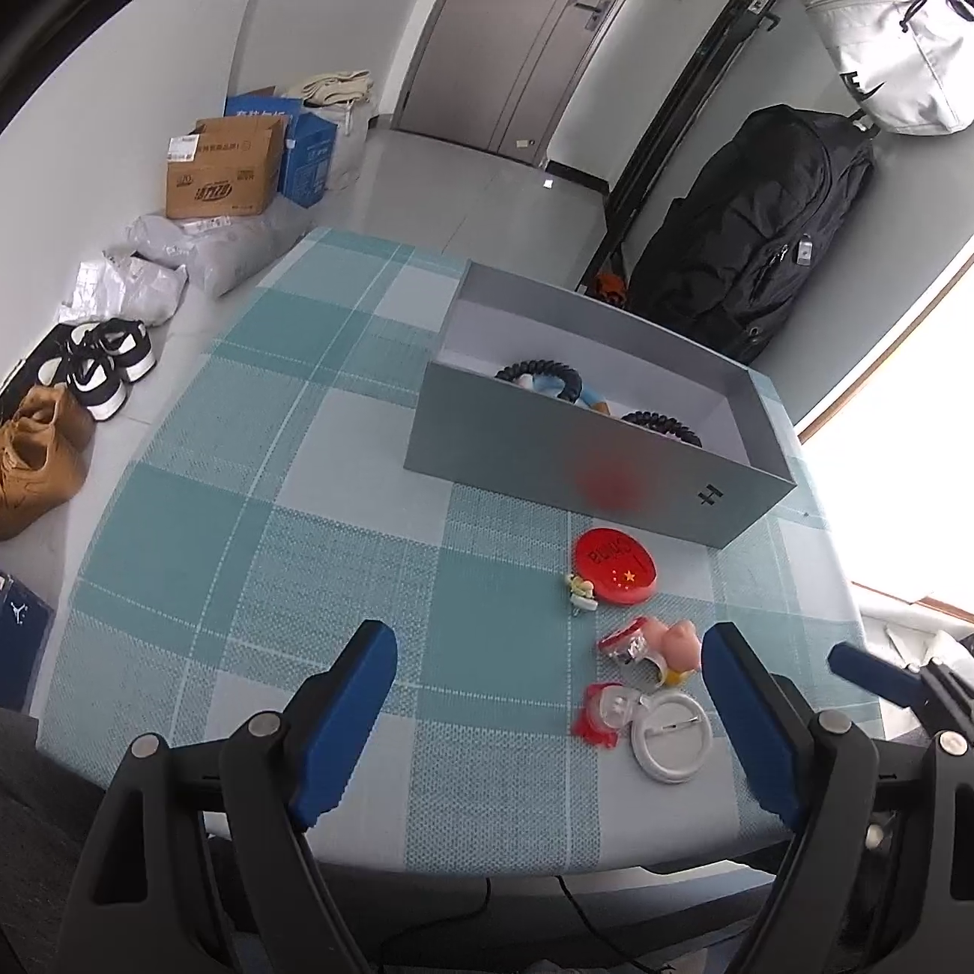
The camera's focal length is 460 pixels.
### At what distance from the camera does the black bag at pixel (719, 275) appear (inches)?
Somewhere near 19.3 inches.

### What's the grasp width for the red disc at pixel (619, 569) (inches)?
I'd put it at 1.6 inches.

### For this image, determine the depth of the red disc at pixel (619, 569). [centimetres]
Depth: 20.8 centimetres.

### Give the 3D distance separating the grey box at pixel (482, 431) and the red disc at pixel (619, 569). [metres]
Straight line: 0.087 metres.

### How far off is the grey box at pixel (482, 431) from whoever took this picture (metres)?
Around 0.182 metres.

